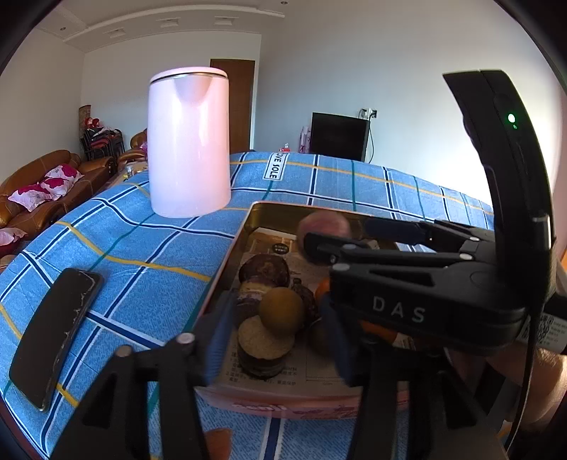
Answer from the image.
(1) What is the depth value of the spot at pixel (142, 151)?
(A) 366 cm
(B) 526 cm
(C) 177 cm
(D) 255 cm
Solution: D
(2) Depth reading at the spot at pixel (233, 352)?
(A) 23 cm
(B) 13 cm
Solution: B
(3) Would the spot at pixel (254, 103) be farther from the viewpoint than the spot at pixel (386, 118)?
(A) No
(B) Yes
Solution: B
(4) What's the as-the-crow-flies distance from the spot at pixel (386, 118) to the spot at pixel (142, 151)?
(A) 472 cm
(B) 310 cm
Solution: B
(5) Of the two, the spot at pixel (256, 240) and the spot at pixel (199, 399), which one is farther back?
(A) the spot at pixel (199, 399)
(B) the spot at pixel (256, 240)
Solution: B
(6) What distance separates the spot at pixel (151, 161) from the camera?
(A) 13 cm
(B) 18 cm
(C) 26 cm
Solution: C
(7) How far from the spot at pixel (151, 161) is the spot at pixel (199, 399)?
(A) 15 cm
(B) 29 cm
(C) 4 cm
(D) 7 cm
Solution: B
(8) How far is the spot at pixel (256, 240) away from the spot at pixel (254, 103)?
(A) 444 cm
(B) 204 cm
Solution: A
